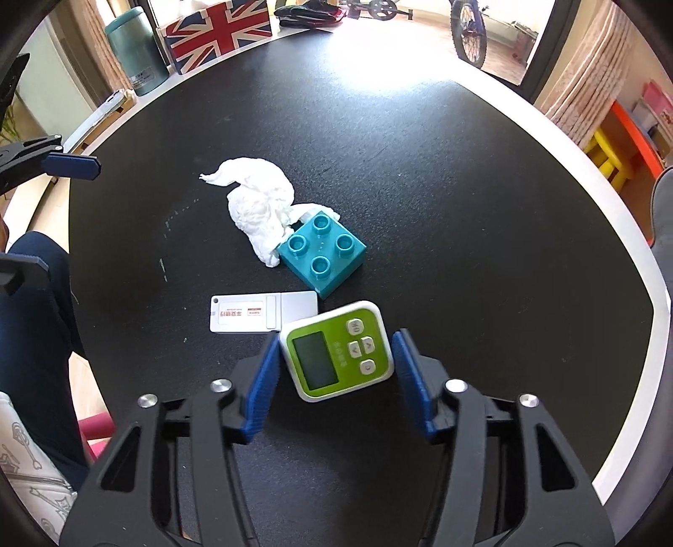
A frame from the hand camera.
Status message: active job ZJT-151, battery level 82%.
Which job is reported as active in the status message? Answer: ZJT-151
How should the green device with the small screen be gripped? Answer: Gently by its edges, avoiding the buttons
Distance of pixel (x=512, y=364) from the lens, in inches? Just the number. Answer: 4.6
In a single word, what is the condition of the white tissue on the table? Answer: Crumpled
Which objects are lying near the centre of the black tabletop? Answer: Crumpled white tissue, teal block, white-and-grey stick, green device
